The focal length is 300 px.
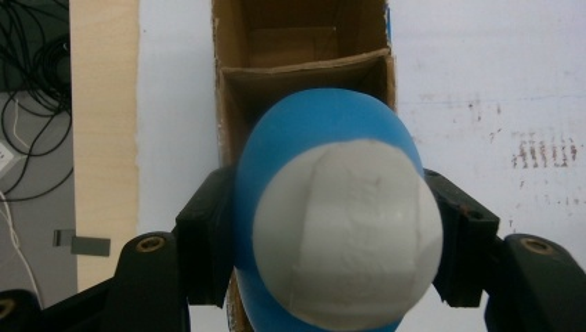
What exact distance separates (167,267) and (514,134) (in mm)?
387

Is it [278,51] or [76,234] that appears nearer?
[278,51]

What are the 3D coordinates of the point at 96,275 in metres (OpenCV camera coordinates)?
(-0.236, 0.131, 0.356)

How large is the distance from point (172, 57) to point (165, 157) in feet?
0.374

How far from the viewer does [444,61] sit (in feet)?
1.088

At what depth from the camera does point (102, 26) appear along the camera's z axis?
1.154 ft

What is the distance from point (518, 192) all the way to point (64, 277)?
4.347 ft

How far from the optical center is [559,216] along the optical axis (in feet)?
1.082

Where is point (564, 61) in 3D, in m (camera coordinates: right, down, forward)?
(0.302, -0.117, 0.332)

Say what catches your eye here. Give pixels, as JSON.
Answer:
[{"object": "blue bottle", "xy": [337, 228]}]

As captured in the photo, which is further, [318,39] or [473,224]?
[318,39]

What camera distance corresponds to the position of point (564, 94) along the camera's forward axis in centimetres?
33.1

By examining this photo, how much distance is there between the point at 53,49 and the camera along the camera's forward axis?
3.249ft

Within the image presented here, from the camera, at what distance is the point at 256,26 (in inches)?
12.64

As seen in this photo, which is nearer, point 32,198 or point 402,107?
point 402,107

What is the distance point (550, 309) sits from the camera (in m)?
0.051

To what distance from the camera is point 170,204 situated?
342mm

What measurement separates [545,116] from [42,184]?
1369 millimetres
